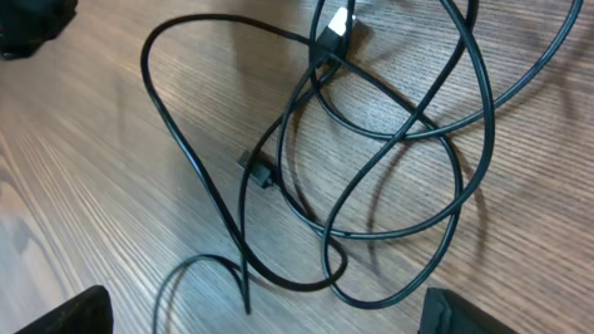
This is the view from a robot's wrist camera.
Question: Distance of the spot at pixel <108, 96> from the lens? Report lengths in cm.
Answer: About 38 centimetres.

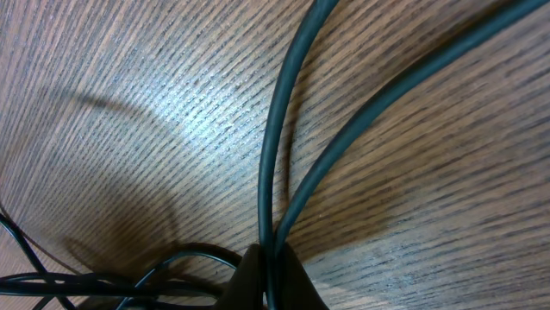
Question: Distance of the spot at pixel <19, 181> from the lens? Report lengths in cm.
Answer: About 13 centimetres.

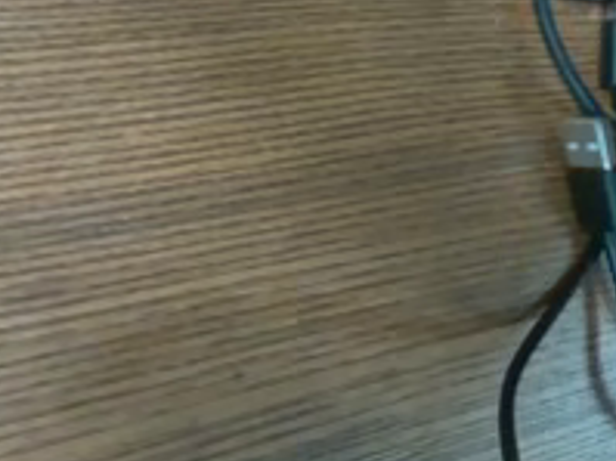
Question: Distance of the spot at pixel <521, 400> from the lens? Report lengths in cm.
Answer: About 24 centimetres.

